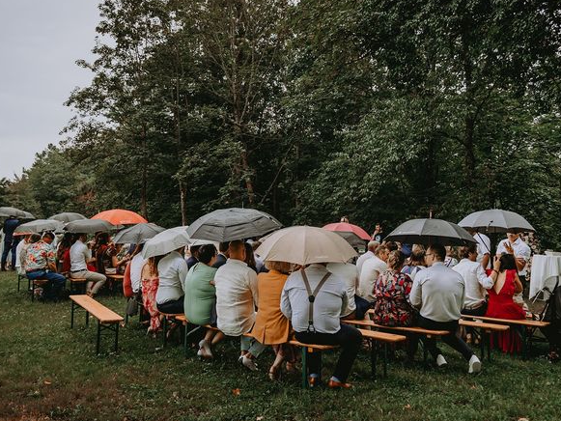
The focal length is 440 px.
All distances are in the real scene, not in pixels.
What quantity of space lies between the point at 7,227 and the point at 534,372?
54.0 ft

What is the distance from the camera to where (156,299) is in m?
7.14

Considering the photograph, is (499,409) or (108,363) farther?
(108,363)

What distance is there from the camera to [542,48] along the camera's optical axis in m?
10.1

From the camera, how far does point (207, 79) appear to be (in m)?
23.5

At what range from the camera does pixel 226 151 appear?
2085 centimetres

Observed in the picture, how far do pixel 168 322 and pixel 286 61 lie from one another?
1564cm

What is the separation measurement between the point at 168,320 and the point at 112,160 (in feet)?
58.0

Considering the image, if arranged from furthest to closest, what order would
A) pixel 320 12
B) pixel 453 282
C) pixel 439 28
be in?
pixel 320 12 → pixel 439 28 → pixel 453 282

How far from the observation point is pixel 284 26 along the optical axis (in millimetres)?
17784

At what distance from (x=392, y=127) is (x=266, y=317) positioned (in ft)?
37.3

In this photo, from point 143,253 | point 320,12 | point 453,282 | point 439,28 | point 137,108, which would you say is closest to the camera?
point 453,282

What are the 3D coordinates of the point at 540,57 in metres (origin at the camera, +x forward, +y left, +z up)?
(10.46, -6.14, 3.62)

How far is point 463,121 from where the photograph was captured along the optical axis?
15357 mm

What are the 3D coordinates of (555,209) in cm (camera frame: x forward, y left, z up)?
(1564, -966, 5)

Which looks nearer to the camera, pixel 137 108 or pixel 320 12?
pixel 320 12

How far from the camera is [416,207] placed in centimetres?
1927

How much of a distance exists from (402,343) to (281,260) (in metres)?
3.09

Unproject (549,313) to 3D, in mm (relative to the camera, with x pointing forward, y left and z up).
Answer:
(6800, -4098, -1563)

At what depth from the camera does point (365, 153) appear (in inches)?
635

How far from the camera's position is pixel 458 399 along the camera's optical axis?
4.84m

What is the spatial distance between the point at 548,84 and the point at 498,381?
9.18 m

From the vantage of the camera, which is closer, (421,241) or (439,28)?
(421,241)
